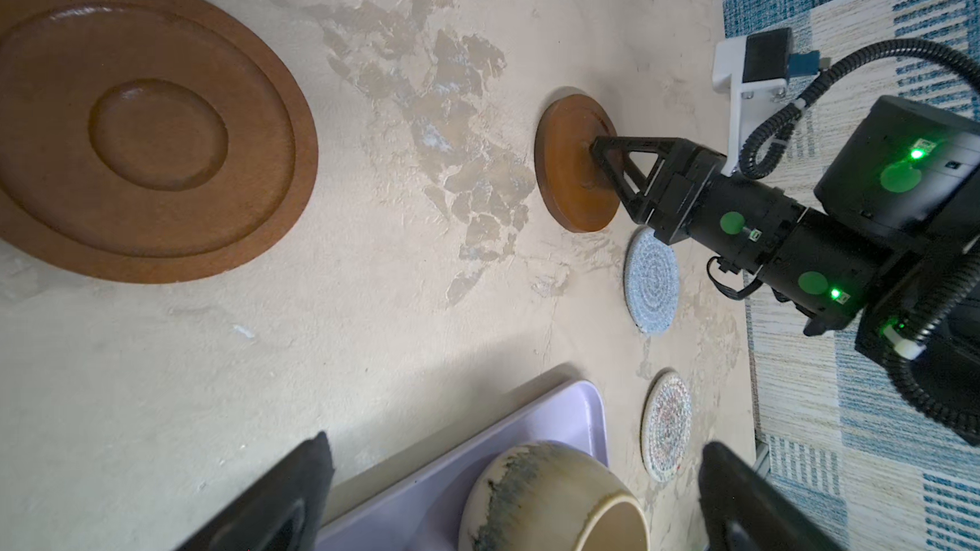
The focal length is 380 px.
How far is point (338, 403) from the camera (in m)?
0.20
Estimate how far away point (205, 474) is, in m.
0.16
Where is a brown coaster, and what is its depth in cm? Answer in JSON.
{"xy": [156, 133], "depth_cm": 14.9}
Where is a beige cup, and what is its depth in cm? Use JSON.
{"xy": [555, 527], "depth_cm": 18.3}
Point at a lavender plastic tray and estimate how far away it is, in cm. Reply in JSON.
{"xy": [405, 524], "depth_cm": 21.5}
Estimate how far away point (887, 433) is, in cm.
53.9
